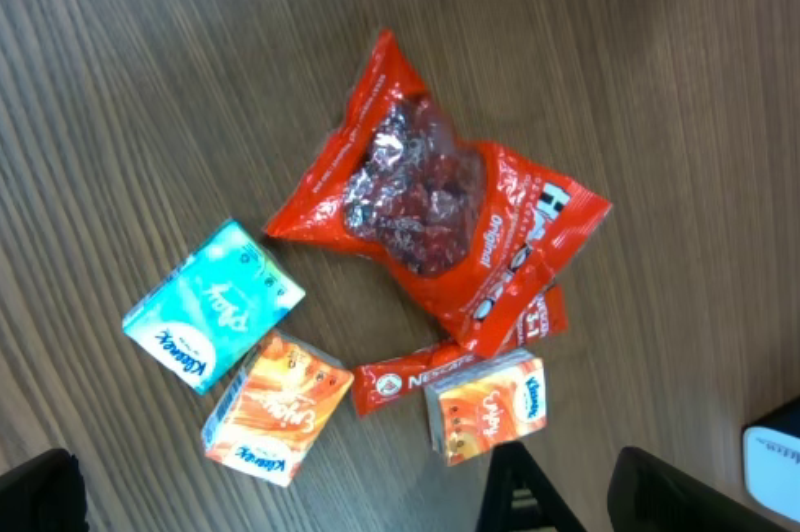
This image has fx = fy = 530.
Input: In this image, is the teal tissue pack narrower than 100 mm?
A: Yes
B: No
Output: A
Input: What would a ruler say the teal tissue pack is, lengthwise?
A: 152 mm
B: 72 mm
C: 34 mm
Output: B
